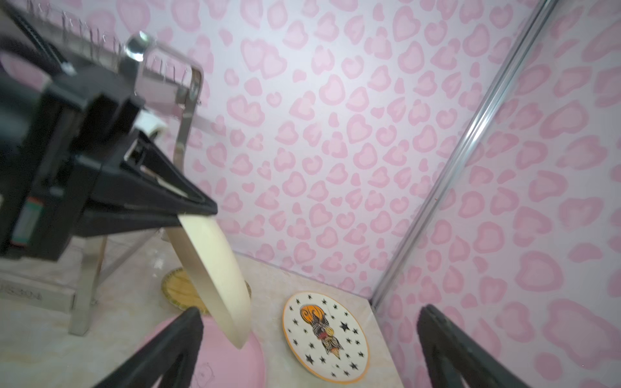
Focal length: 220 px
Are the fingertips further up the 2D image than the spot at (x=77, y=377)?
Yes
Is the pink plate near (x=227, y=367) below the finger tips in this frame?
Yes
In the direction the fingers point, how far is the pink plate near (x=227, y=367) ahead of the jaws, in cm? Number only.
14.4
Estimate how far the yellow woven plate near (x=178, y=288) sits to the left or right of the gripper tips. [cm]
26.2 left
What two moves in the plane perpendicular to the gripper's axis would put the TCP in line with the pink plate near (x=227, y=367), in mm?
138 left, 320 down
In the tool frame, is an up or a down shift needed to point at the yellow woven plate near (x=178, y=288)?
down
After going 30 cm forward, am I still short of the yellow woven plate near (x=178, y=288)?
No
